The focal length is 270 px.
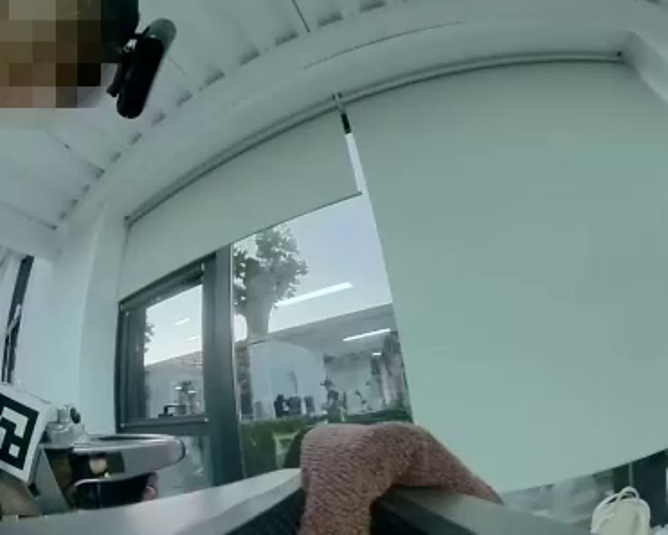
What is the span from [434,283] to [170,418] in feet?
4.846

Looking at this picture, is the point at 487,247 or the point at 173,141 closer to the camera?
the point at 487,247

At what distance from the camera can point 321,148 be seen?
1.403 metres

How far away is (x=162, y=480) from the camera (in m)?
1.189

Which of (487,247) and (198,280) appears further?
(198,280)

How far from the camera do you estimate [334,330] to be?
1036 millimetres

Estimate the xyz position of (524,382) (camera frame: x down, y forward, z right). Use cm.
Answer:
(32.3, 66.9, 58.6)

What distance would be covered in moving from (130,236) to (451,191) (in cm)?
218.6

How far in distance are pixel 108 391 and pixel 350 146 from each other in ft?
6.700

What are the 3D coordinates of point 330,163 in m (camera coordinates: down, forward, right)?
(-0.508, 1.334, -0.018)

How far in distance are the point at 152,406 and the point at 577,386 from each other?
6.767 ft

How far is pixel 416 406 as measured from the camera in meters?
0.761

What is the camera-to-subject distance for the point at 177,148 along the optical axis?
1.616 meters

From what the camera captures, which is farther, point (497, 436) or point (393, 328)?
point (393, 328)

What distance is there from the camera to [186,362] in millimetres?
1321

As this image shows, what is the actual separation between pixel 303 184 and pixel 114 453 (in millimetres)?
1300

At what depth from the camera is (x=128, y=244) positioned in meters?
1.854

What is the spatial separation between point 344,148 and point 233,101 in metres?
0.745

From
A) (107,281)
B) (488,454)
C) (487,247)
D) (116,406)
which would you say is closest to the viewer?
(488,454)

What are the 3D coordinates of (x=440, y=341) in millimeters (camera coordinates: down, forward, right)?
(229, 820, 346)

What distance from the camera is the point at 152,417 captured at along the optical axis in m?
1.297

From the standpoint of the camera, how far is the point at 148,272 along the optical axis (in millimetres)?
1594

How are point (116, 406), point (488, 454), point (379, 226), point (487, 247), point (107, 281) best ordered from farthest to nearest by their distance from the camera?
point (107, 281), point (116, 406), point (379, 226), point (487, 247), point (488, 454)
